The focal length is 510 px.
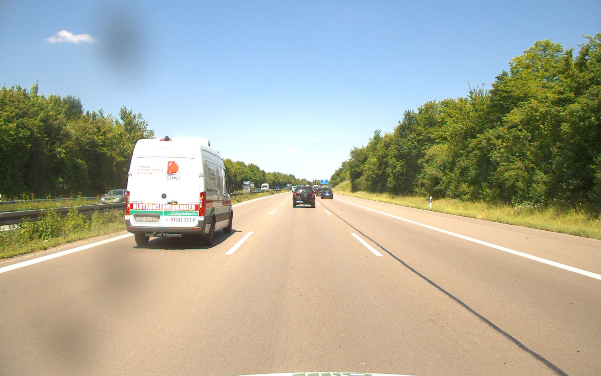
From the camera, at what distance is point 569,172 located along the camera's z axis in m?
25.1

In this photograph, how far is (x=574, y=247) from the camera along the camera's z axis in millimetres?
13937

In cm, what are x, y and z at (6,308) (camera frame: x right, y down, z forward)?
(-374, 148, 632)

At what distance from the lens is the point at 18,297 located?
22.7ft

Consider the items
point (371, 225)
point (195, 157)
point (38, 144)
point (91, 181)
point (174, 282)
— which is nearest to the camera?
point (174, 282)

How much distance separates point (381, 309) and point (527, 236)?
41.5 ft

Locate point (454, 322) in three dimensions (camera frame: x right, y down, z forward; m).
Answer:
(1.75, 1.55, 5.95)

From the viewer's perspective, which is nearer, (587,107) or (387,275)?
(387,275)

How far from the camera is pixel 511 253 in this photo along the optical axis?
12.5 m

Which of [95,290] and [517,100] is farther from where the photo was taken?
[517,100]

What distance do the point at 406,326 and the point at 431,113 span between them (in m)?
55.1

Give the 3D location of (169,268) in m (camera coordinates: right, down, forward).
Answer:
(-2.58, 1.51, 9.61)

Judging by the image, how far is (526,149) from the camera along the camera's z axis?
1277 inches

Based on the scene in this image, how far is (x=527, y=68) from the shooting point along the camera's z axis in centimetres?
3585

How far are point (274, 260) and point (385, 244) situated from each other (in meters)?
4.61

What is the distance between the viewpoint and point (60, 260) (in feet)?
34.2

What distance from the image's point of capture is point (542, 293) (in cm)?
758

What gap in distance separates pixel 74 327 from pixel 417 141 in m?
57.3

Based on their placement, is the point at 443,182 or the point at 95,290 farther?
the point at 443,182

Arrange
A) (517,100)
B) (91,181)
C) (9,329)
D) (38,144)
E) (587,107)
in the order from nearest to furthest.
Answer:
1. (9,329)
2. (587,107)
3. (517,100)
4. (38,144)
5. (91,181)

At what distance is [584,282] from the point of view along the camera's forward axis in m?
8.58

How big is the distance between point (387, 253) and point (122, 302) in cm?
690

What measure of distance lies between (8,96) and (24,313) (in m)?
58.4
